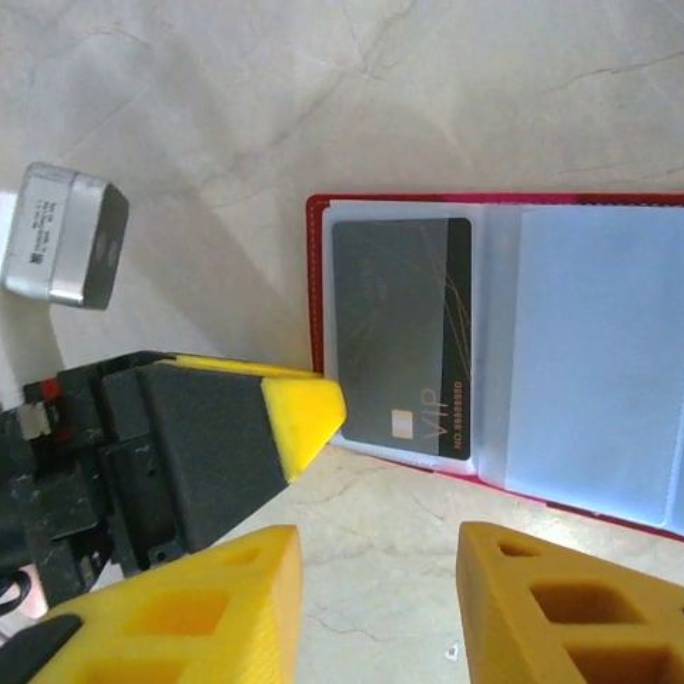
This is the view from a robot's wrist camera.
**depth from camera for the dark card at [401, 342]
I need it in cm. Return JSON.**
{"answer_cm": 20}

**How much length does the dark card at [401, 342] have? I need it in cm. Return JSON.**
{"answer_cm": 8}

